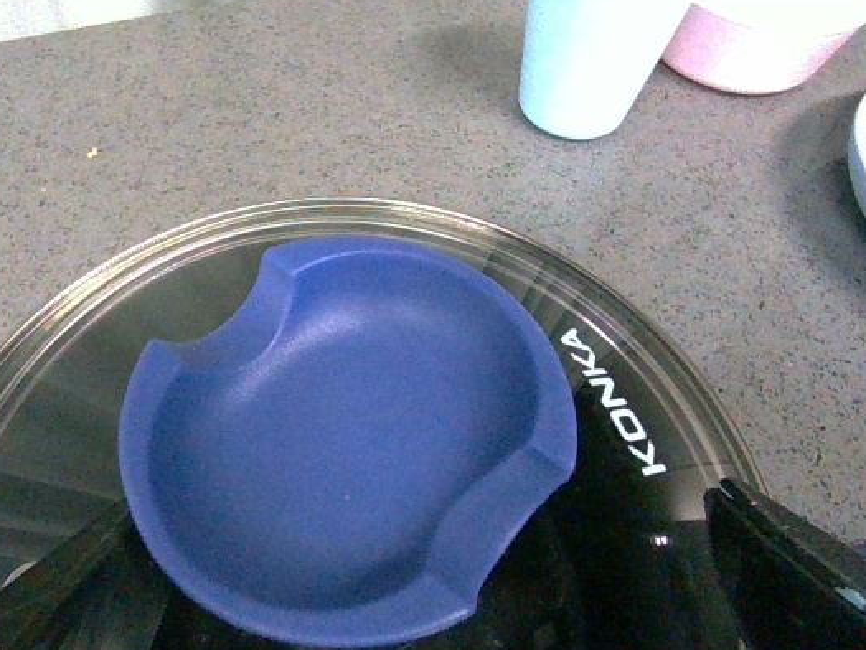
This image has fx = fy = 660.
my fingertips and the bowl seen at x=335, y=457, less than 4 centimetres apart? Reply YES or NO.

YES

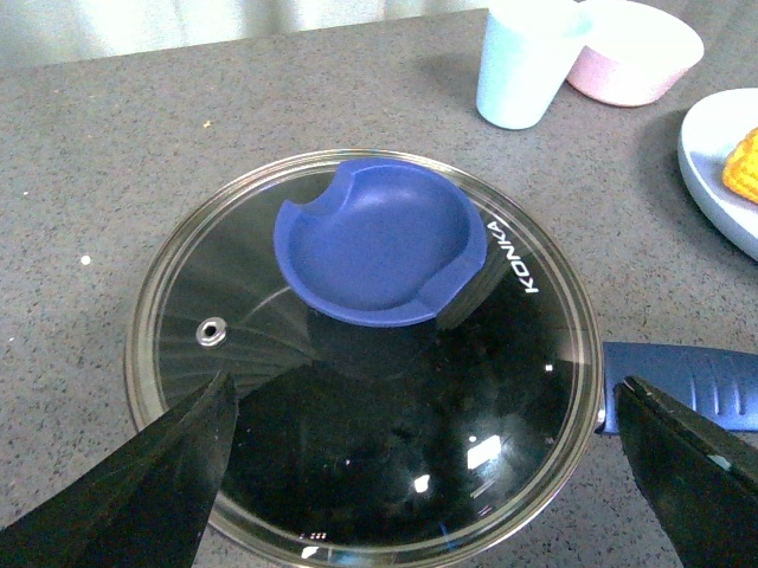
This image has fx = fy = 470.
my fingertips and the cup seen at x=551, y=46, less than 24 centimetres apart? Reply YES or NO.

NO

